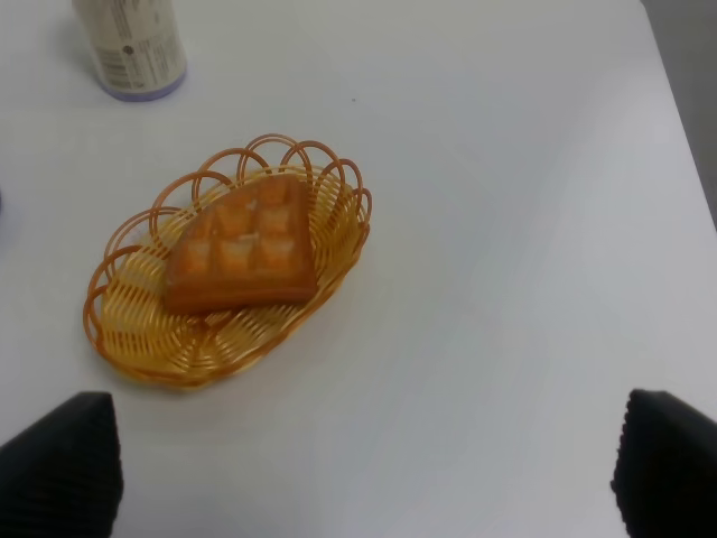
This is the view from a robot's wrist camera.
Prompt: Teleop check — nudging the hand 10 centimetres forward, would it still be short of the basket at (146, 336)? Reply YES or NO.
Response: YES

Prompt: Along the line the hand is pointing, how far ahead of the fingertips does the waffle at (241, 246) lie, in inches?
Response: About 9.9 inches along the axis.

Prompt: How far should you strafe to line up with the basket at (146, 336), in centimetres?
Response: That's 11.4 centimetres left.

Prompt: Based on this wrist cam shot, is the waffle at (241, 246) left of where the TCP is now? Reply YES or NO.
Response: YES

